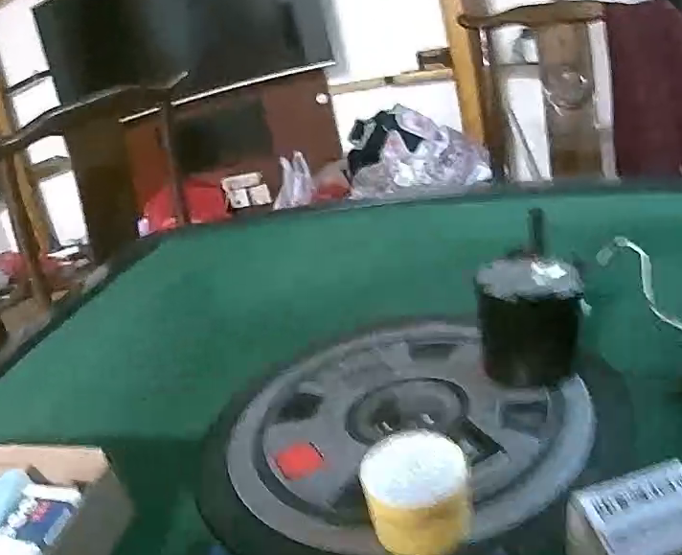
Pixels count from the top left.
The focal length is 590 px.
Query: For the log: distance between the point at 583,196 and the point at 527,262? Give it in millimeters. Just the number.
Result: 328
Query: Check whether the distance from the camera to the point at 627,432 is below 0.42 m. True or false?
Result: True
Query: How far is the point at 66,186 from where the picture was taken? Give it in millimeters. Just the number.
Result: 2534
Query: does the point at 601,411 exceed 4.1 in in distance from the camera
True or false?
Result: True
